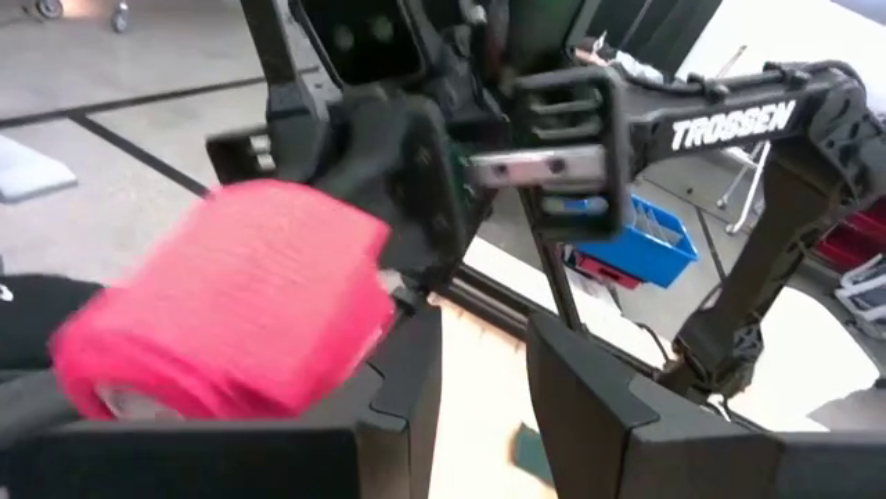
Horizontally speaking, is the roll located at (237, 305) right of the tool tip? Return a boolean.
false
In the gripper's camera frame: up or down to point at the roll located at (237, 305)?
up
